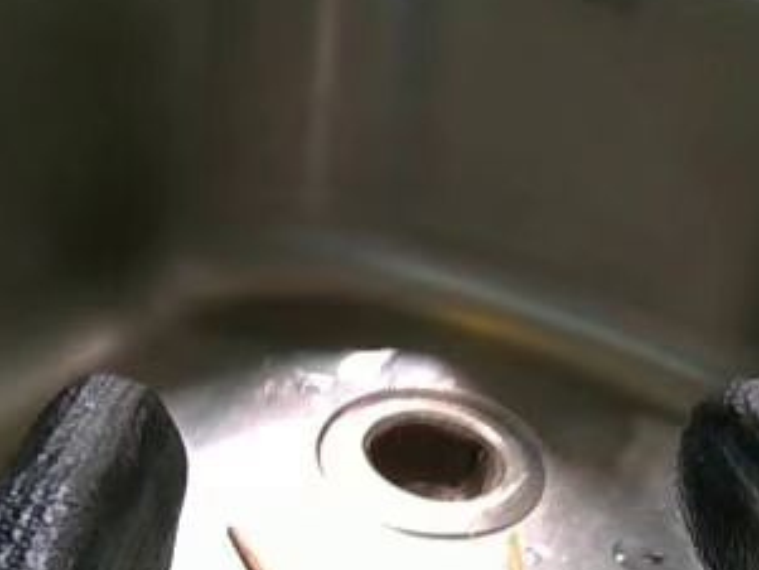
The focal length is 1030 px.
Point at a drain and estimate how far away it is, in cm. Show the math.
Location: (432, 457)
Opposite edges: (318, 464), (540, 464)
Span in pixels = 540 - 318 = 222 px
True span ≈ 10.3 cm
Distance from the camera = focal length × true span / span in pixels = 1030 × 10.3 / 222 = 47.8 cm
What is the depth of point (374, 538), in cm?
43.4
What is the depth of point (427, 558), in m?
0.426
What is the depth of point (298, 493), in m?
0.453
